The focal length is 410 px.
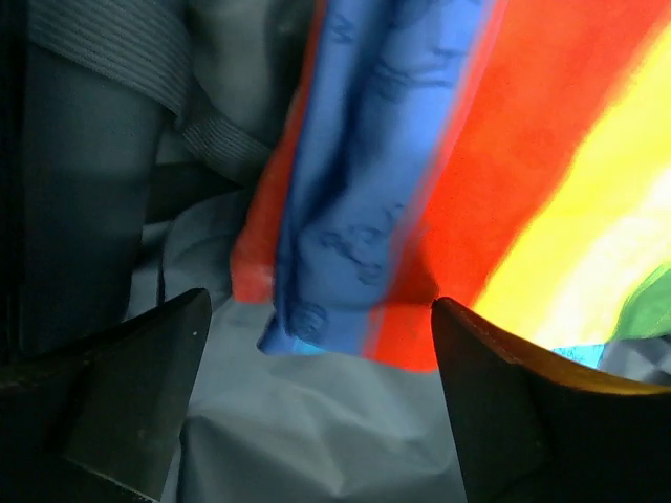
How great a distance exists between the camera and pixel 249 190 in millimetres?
177

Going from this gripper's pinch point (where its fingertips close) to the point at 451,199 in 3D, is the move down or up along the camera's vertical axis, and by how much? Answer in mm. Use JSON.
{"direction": "up", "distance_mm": 34}

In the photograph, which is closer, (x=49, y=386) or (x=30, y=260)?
(x=49, y=386)

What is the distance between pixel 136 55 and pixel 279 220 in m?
0.071

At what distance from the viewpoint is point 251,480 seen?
9.60 inches

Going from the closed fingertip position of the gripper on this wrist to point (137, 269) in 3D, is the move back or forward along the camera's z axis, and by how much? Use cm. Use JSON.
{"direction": "forward", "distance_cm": 2.7}

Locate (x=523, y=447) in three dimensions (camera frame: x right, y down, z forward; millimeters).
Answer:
(35, 36, 76)

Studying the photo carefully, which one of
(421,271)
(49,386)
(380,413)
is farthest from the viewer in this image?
(380,413)

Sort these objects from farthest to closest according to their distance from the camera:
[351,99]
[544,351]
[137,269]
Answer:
1. [137,269]
2. [351,99]
3. [544,351]

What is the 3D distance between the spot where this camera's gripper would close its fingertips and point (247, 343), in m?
0.081

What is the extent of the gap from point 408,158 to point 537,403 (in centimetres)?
6.9

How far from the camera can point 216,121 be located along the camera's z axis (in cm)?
16.2

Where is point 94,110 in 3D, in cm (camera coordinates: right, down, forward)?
(-5.9, -3.5, 9.9)

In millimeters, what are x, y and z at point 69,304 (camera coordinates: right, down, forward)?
(-78, 15, 118)

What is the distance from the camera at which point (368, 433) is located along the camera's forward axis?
262 mm

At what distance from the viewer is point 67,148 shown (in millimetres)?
100

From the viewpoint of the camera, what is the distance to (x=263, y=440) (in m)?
0.241

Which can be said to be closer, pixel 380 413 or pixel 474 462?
pixel 474 462

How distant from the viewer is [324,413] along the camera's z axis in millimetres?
247

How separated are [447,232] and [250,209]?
0.078 metres

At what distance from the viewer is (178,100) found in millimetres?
117

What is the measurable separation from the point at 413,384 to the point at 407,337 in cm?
12.8

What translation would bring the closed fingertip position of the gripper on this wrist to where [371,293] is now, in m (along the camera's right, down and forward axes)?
(0.018, -0.003, -0.012)

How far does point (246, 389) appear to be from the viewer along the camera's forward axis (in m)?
0.227

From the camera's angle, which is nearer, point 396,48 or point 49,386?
point 49,386

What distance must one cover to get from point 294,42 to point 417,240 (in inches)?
3.68

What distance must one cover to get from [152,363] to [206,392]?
13.1cm
